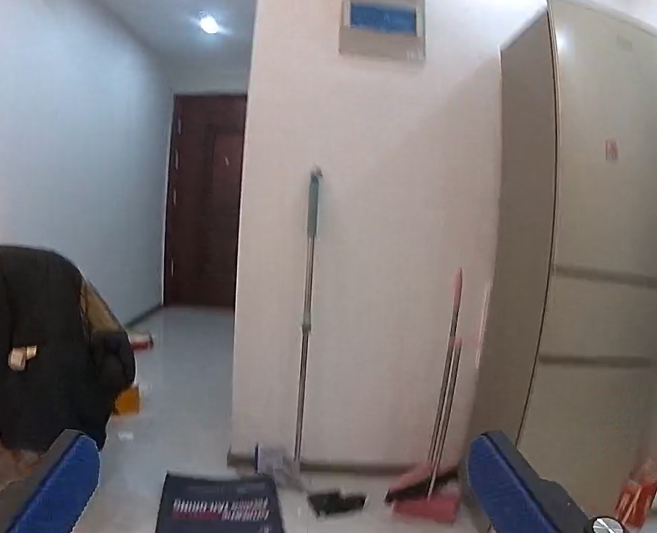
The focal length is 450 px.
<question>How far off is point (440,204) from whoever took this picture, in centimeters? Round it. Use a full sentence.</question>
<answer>The camera sees point (440,204) at a depth of 156 centimeters.</answer>
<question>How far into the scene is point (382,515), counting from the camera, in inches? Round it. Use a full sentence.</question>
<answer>From where the picture was taken, point (382,515) is about 56 inches away.</answer>
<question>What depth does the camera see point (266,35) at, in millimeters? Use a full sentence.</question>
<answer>Relative to the camera, point (266,35) sits at a depth of 1503 millimeters.</answer>
